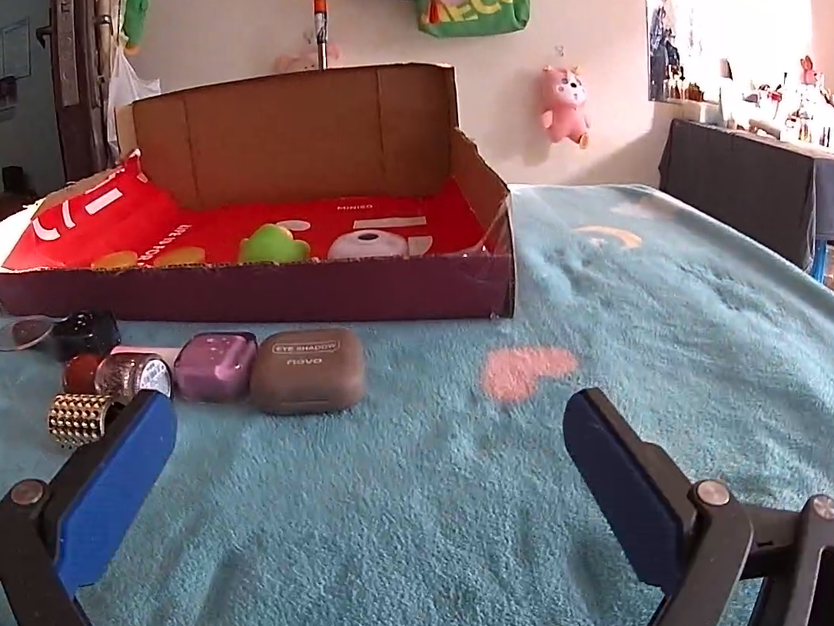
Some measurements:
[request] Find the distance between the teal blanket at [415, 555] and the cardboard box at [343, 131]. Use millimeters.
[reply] 409
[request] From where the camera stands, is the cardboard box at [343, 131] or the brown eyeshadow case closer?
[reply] brown eyeshadow case
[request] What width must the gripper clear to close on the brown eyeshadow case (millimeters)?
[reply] 47
